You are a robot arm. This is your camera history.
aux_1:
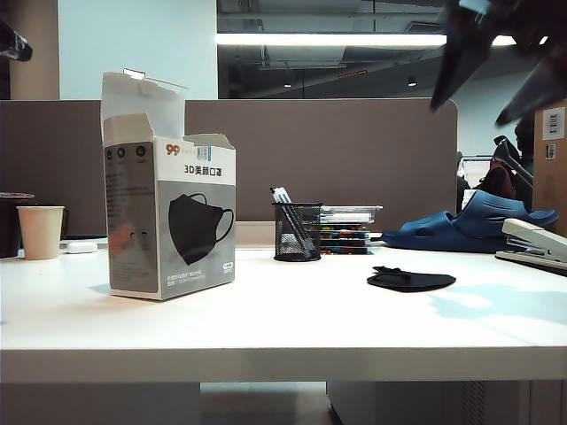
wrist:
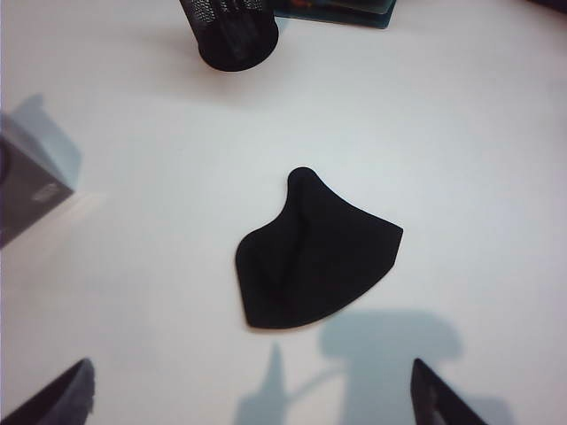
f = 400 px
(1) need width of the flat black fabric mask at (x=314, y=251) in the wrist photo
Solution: 9.1 cm.
